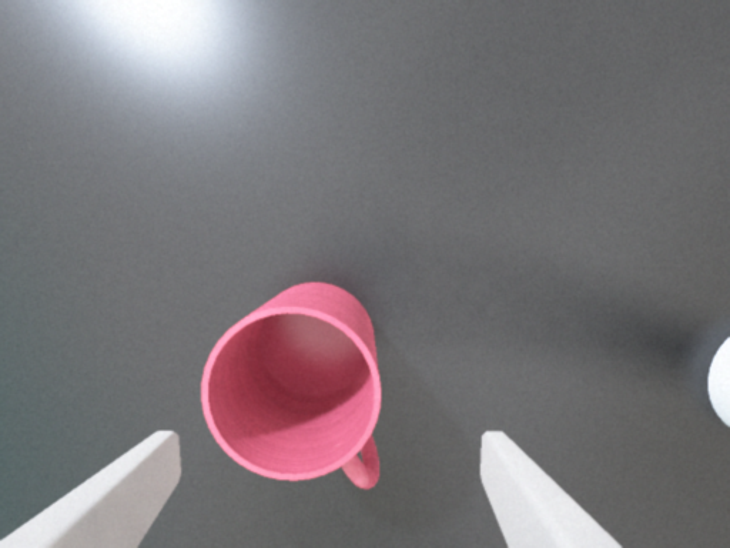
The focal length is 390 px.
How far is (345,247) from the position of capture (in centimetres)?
28.1

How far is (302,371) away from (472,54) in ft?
0.82

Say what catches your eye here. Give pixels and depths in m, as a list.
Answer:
- mug (298, 387): 0.286 m

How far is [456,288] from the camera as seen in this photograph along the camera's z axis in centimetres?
28.4

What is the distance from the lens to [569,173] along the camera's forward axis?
0.28 metres

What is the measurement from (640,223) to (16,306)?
0.45 m

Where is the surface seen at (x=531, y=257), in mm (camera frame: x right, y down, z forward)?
(119, -12, 283)

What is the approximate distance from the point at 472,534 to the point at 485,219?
24.0cm

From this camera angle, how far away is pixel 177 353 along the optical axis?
0.942ft

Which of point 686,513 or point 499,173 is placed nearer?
point 499,173

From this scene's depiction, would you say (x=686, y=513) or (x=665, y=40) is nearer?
(x=665, y=40)

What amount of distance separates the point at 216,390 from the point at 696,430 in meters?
0.34

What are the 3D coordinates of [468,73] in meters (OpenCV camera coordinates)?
(0.071, -0.138, 0.271)

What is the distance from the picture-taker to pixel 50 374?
0.944 feet

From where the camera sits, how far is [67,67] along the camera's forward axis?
26.8 cm

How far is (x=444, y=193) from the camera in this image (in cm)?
27.8

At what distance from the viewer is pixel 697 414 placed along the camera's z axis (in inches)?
11.59
